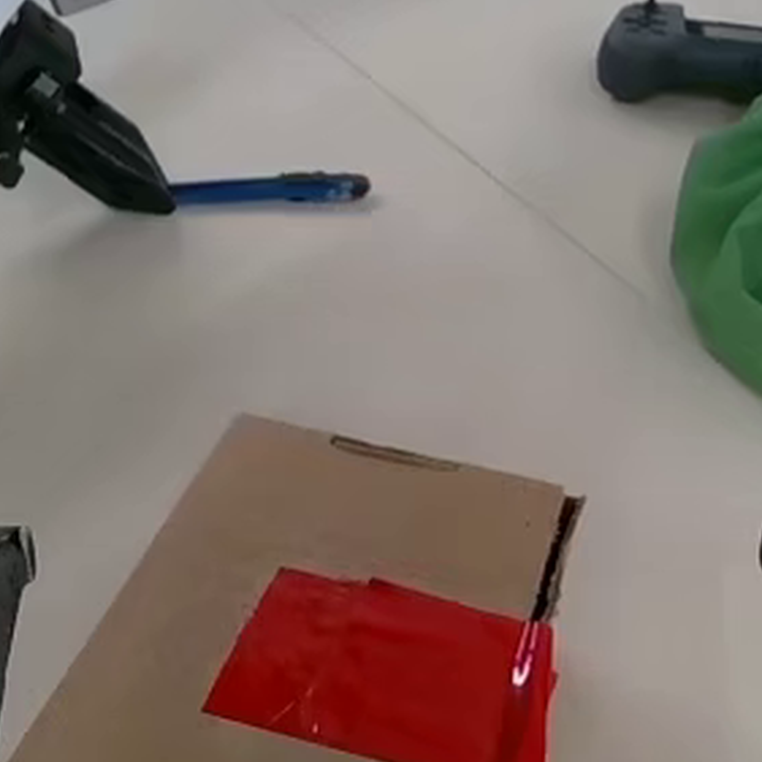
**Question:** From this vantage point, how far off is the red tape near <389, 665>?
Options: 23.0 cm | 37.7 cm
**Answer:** 23.0 cm

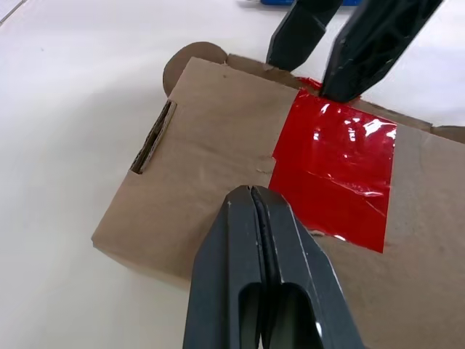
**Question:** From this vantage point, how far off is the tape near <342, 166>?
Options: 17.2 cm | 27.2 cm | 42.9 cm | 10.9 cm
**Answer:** 10.9 cm

